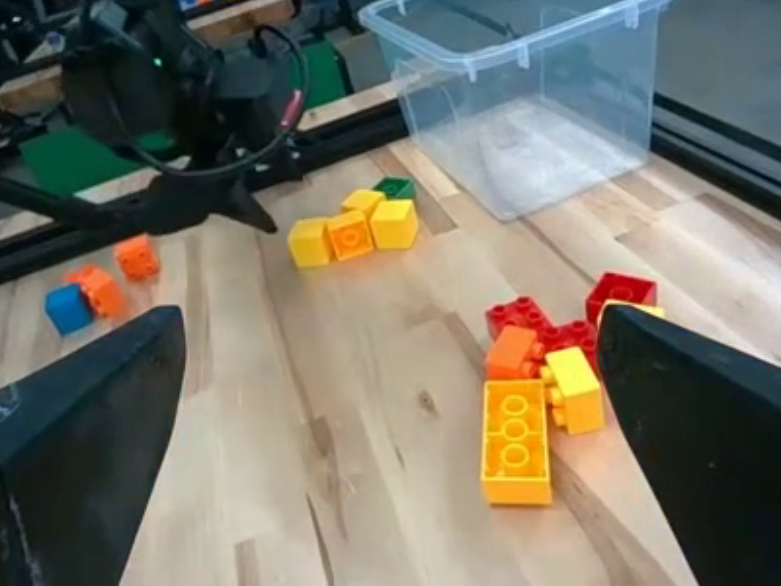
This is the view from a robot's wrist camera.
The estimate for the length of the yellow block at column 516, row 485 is 0.064 metres.
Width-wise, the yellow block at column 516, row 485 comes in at 0.031 metres.
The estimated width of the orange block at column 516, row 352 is 0.031 metres.
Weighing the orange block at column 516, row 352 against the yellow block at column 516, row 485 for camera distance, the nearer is the yellow block.
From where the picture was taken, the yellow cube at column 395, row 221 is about 0.517 metres away.
